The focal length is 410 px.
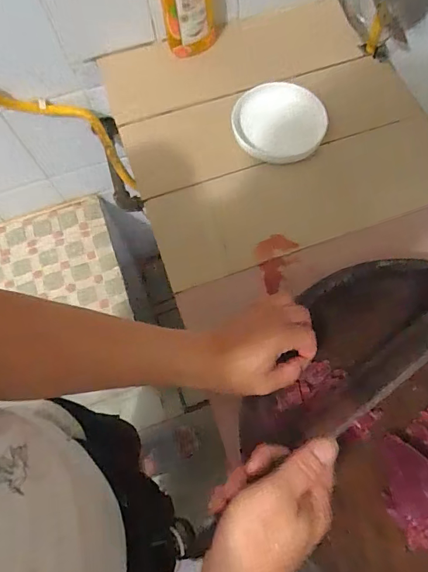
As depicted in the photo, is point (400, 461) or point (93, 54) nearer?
point (400, 461)

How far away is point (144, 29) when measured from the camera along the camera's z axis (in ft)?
2.19

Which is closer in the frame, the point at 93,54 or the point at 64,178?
the point at 93,54

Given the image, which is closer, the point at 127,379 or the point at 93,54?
the point at 127,379

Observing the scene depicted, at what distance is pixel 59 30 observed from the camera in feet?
2.18

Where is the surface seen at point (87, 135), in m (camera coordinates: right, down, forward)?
(-0.256, -0.309, 0.853)

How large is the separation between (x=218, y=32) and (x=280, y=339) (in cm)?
57.3

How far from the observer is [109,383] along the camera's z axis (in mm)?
384

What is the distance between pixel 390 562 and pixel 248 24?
2.588 ft

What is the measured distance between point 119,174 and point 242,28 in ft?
1.10

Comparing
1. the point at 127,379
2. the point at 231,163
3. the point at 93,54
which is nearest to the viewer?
the point at 127,379

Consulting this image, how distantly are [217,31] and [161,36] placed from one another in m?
0.10

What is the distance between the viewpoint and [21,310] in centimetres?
35.1

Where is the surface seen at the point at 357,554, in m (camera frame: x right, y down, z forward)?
(0.136, 0.250, 0.383)

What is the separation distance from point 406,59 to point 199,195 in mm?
382

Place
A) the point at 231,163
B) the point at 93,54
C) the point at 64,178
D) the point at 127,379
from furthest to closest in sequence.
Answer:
1. the point at 64,178
2. the point at 93,54
3. the point at 231,163
4. the point at 127,379

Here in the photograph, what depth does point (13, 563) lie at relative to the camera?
0.28 metres

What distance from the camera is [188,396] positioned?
1.25 m

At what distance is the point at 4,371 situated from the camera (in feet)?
1.15

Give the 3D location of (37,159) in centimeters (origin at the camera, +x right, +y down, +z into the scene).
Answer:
(-36.5, -26.6, 87.9)

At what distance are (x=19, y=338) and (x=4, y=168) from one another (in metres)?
0.67

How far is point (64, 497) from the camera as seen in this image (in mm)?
357

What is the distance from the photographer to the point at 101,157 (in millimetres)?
917
